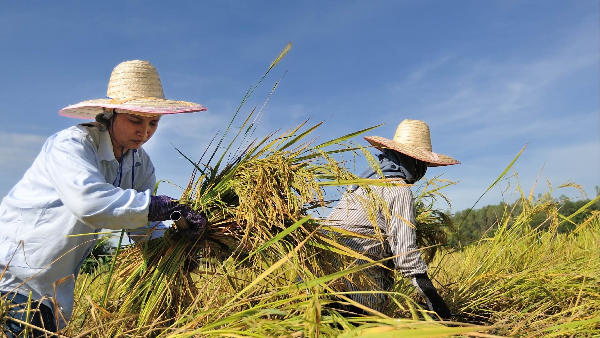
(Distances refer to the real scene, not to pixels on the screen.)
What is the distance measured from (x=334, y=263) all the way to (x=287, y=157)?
476 millimetres

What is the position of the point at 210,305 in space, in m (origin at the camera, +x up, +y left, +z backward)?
(-0.52, 0.34, -1.78)

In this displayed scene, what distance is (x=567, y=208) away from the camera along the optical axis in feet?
20.3

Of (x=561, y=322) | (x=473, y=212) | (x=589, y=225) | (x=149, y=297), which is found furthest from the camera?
(x=473, y=212)

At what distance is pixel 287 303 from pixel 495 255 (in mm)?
2046

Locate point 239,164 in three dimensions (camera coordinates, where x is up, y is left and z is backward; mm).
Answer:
(19, 256, -1975)

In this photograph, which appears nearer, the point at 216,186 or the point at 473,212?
the point at 216,186

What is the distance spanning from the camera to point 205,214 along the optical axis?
189 centimetres

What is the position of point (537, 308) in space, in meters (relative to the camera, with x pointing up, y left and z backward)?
(-0.84, -1.43, -2.82)

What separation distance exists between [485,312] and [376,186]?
123 cm

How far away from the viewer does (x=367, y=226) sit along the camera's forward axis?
2.49m

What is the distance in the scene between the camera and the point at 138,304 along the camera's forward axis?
1.89 metres

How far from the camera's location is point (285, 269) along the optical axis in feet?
6.09

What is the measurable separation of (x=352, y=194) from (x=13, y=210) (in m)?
1.43

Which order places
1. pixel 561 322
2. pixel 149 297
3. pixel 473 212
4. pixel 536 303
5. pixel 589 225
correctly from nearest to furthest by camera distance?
pixel 149 297
pixel 561 322
pixel 536 303
pixel 589 225
pixel 473 212

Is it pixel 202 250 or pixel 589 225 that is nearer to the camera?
pixel 202 250

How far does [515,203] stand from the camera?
11.0 ft

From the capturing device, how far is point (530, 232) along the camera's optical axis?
3.34 meters

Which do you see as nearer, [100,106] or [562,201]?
[100,106]

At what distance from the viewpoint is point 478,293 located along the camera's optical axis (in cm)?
303

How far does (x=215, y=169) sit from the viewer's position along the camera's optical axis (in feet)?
6.72

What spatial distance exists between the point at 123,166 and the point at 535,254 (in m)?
2.90

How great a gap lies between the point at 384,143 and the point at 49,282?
1798 millimetres
